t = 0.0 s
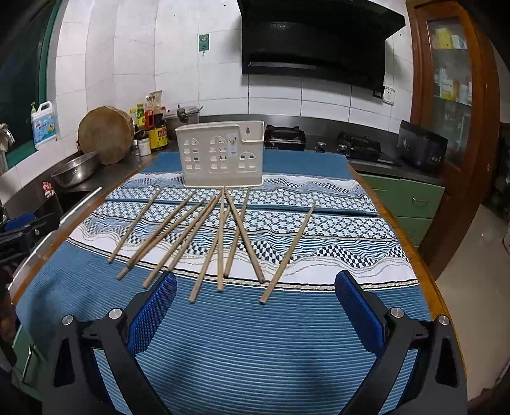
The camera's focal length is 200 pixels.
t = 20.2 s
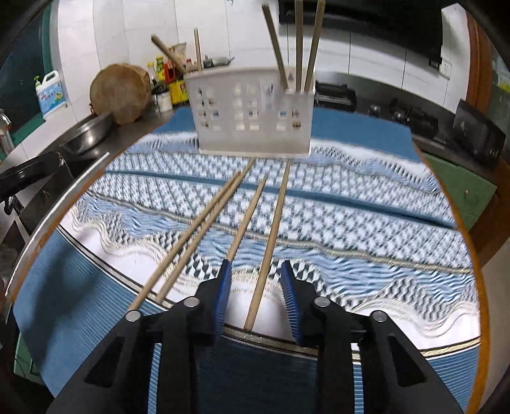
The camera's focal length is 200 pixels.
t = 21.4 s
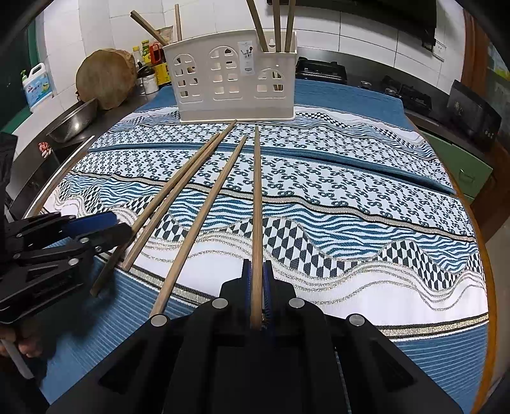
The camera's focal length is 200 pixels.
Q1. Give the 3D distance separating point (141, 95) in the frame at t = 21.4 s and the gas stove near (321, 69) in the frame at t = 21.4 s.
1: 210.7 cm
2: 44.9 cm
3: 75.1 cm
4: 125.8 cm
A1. 3

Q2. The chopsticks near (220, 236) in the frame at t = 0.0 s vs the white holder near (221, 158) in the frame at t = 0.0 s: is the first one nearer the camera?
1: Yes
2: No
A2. 1

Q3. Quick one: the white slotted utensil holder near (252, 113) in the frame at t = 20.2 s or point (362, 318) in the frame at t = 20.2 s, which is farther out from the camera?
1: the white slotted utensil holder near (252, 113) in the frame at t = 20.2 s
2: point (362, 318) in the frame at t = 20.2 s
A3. 1

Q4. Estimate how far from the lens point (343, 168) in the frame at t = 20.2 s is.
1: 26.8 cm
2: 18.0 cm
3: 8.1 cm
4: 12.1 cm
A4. 1

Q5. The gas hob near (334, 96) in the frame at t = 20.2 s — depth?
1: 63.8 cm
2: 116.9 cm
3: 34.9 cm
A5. 1

